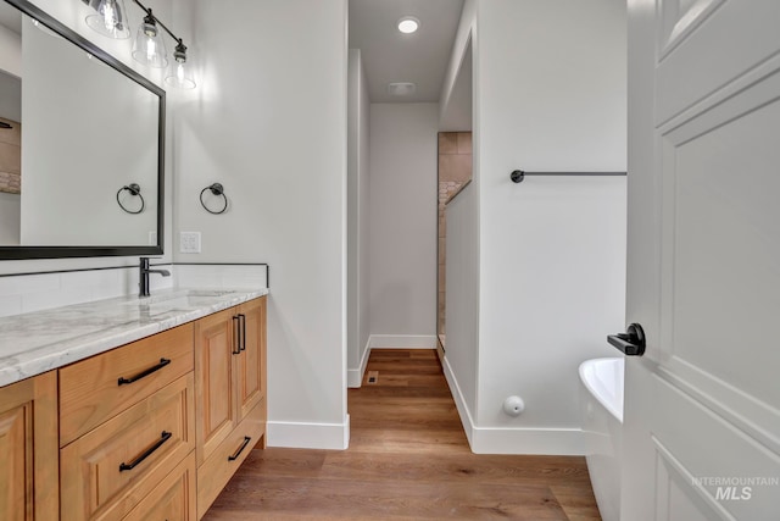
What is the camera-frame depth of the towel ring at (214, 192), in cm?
188.2
